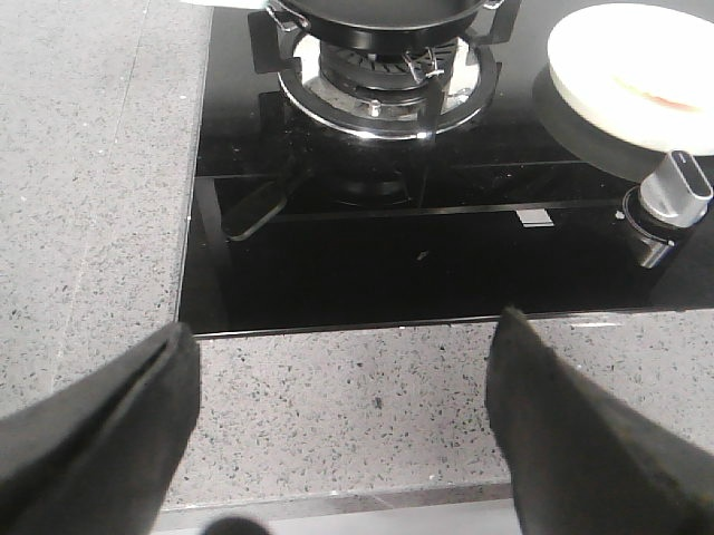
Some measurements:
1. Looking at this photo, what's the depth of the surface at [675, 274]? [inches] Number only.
13.6
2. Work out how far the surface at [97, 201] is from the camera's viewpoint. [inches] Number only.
14.5
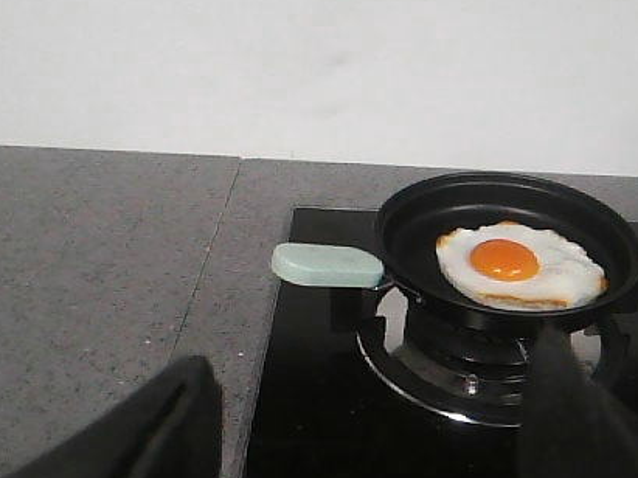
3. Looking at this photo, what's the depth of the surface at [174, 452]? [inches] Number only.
3.9
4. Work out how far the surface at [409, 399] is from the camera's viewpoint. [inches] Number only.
18.0
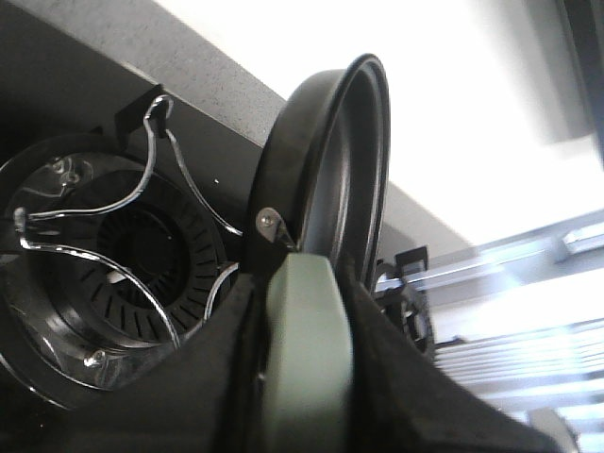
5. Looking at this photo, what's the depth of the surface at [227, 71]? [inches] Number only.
20.6
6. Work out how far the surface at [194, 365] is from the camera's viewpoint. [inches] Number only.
2.9
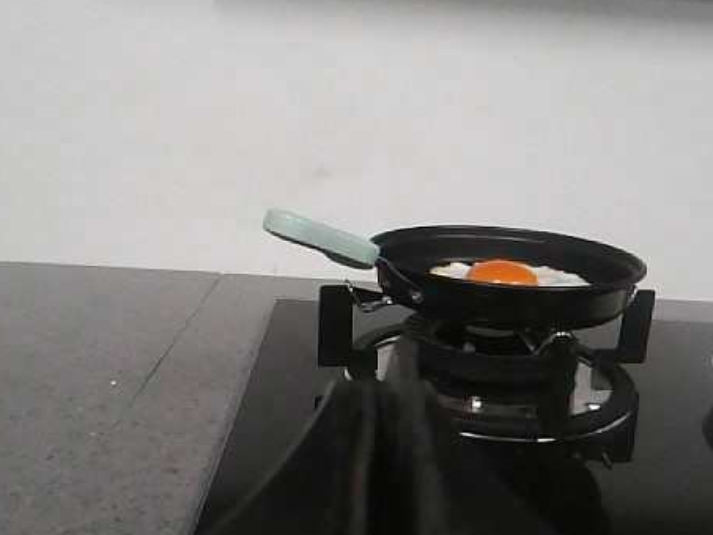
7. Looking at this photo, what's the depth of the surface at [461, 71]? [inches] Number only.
27.7
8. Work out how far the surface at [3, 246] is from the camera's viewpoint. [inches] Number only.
29.4
